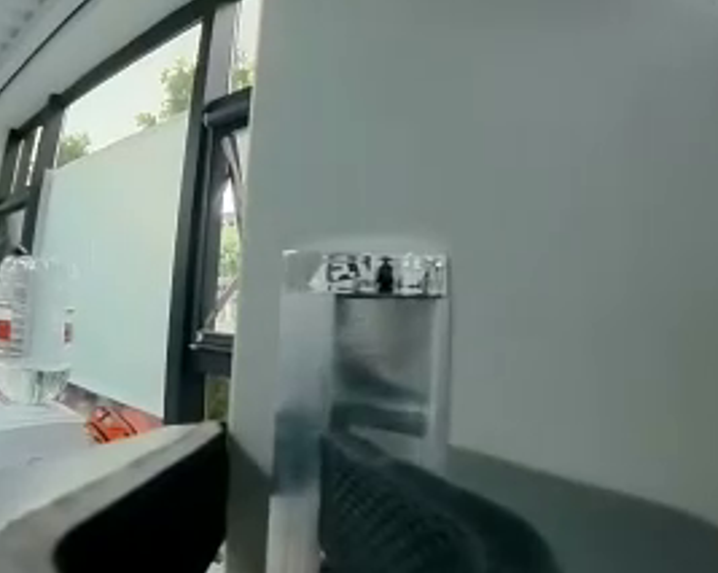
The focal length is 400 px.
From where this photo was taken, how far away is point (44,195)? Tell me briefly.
The range from the camera to point (44,195) is 2.0 metres.
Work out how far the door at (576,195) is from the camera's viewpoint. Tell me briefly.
The distance between the lens and the door at (576,195) is 0.1 metres.
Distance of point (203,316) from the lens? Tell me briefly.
Seen from the camera, point (203,316) lies at a depth of 1.3 metres.
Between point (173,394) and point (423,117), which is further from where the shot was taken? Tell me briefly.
Between point (423,117) and point (173,394), the greater distance from the camera belongs to point (173,394).
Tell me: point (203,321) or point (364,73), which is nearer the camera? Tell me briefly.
Of point (203,321) and point (364,73), the lower depth value goes to point (364,73).
